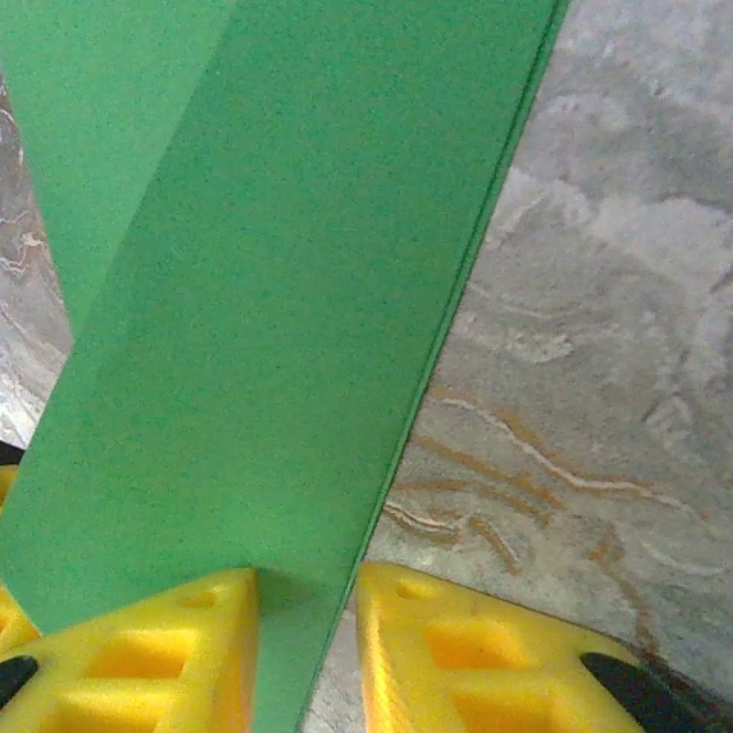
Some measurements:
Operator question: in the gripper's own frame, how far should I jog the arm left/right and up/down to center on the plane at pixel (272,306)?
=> Move the gripper 0.2 inches to the left and 1.7 inches up.
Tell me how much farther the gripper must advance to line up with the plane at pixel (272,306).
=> About 0.5 inches along the axis.
